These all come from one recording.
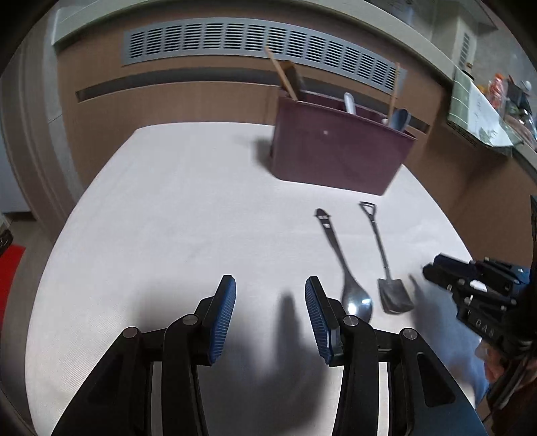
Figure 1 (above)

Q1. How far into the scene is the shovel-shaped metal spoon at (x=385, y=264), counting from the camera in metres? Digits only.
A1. 0.189

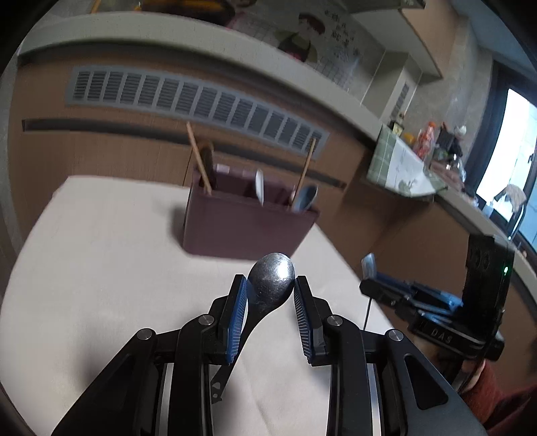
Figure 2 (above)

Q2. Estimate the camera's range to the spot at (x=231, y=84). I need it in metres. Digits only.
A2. 0.317

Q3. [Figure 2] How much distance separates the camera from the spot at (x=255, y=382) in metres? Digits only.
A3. 0.167

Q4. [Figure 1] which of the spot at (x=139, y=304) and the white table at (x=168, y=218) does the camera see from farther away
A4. white table at (x=168, y=218)

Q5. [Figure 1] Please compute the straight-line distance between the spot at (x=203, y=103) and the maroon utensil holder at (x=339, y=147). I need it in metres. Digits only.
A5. 0.281

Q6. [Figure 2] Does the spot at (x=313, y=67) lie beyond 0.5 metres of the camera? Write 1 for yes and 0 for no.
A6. 1

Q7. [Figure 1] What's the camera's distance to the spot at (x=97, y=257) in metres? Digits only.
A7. 0.141

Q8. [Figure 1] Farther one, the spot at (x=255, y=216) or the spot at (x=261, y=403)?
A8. spot at (x=255, y=216)

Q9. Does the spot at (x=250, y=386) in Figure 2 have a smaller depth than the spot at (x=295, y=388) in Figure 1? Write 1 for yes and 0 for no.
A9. 0

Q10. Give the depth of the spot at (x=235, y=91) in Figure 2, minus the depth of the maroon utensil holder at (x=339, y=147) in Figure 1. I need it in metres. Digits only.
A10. 0.107

